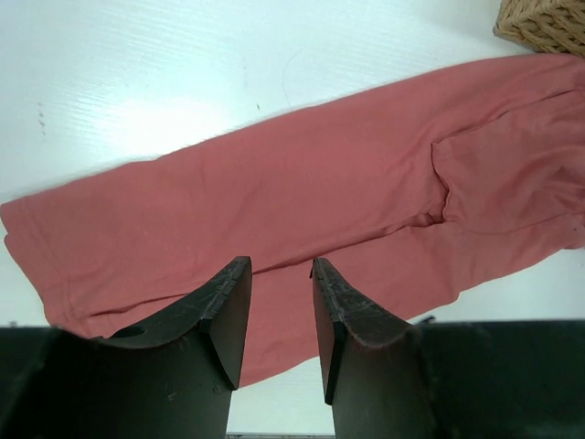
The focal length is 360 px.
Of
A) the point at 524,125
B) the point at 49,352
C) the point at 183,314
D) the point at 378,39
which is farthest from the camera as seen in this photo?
the point at 524,125

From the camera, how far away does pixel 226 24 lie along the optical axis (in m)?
0.31

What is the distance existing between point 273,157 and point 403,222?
0.15 m

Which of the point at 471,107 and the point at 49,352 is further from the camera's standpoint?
the point at 471,107

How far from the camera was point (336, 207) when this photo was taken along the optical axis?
355mm

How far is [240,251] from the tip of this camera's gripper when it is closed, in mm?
200

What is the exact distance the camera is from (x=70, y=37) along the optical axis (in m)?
0.29

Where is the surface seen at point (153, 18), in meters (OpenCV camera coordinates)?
(-0.119, -0.173, 0.297)

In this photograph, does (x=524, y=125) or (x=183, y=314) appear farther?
(x=524, y=125)

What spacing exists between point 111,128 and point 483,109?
1.187ft

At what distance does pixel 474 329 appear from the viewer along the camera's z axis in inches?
1.38

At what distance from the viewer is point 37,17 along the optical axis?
281 mm

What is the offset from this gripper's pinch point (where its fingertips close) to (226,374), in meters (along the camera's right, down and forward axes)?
(-0.015, 0.028, -0.044)

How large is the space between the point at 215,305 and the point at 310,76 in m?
0.29

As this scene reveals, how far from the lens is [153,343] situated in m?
0.06

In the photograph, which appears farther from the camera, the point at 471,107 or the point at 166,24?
the point at 471,107

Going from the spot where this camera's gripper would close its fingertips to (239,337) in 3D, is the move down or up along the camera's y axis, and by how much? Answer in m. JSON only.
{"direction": "down", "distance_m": 0.025}

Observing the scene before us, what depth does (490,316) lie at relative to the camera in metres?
0.43

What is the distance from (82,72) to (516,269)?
1.583 ft

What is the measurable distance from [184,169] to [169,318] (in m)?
0.26

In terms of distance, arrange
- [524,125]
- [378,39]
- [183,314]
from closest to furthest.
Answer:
[183,314] → [378,39] → [524,125]

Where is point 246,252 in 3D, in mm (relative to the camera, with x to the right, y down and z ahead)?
(-47, 27, 345)

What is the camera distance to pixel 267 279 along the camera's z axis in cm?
35.5

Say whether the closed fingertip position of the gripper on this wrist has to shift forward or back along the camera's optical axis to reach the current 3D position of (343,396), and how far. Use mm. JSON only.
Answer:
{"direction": "back", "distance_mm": 75}

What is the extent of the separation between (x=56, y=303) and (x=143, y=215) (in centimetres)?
11.2

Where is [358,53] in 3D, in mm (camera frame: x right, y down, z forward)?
(60, -162, 337)

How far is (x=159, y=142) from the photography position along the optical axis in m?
0.32
